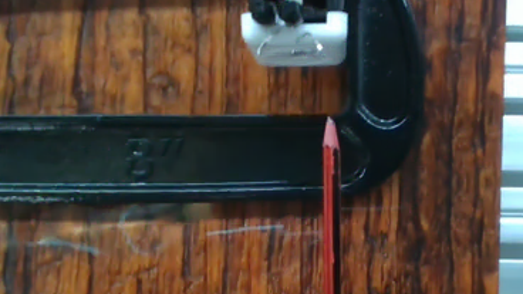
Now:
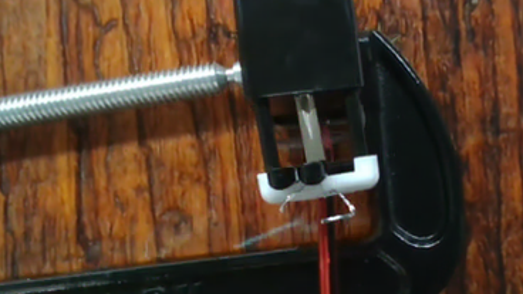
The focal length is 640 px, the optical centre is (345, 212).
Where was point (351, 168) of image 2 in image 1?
[324, 20]
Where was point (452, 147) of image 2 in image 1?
[418, 46]
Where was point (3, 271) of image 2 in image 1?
[0, 112]
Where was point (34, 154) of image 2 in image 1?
[43, 9]
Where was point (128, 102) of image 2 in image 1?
out of view
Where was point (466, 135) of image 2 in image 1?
[433, 40]
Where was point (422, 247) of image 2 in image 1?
[383, 129]
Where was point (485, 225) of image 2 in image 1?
[440, 120]
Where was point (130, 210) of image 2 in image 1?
[123, 70]
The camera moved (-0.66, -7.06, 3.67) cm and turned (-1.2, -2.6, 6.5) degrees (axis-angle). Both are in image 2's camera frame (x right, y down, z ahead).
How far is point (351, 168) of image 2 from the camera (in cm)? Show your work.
Same point in image 1: (324, 20)
Lens distortion: small
Without the rotation = (324, 20) rotated by (1.2, 2.6, -6.5) degrees = (330, 8)
Parallax in y = 8 - 168 = -160 px
Pixels from centre = 8 - 212 = -204 px
Depth = (focal length * move down - pixels from centre * move ahead) / parallax = (640 * (-7.06) - (-204) * 3.67) / (-160) = (-4518.4 - (-748.68)) / (-160) = -3769.72 / (-160) = 23.6 cm
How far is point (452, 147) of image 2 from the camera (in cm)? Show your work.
Same point in image 1: (418, 46)
Lens distortion: small
Without the rotation = (418, 46) rotated by (1.2, 2.6, -6.5) degrees = (428, 22)
Parallax in y = 22 - 147 = -125 px
Pixels from centre = 22 - 212 = -190 px
Depth = (focal length * move down - pixels from centre * move ahead) / parallax = (640 * (-7.06) - (-190) * 3.67) / (-125) = (-4518.4 - (-697.3)) / (-125) = -3821.1 / (-125) = 30.6 cm
